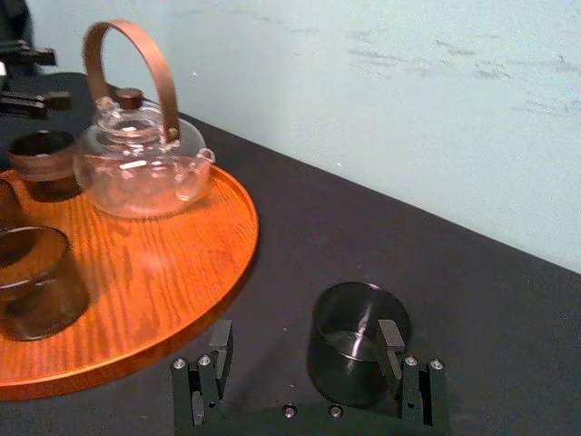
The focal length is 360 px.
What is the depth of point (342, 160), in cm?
49.5
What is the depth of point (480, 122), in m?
0.37
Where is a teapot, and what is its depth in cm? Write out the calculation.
Position in the image: (142, 163)
Endpoints: (139, 217), (155, 42)
Apparent size = √((155 - 139)² + (217 - 42)²) = 176 px
Actual size ≈ 16.8 cm
Distance from the camera = focal length · actual size / apparent size = 360 · 16.8 / 176 = 34.4 cm
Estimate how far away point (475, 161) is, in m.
0.39
